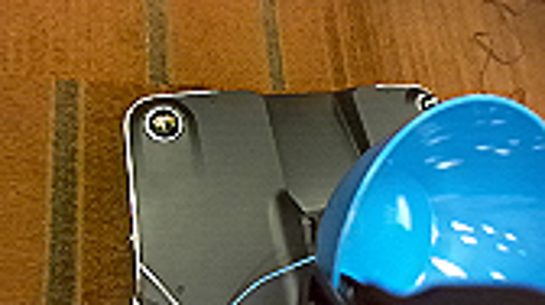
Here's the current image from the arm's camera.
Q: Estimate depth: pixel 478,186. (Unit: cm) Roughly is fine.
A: 18 centimetres.
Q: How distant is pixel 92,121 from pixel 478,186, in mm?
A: 761 millimetres.
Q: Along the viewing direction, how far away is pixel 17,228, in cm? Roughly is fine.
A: 60 centimetres.
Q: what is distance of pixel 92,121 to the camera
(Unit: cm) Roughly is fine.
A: 70 centimetres.
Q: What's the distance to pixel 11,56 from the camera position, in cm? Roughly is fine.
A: 63 centimetres.
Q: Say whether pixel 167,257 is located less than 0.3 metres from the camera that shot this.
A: Nope.
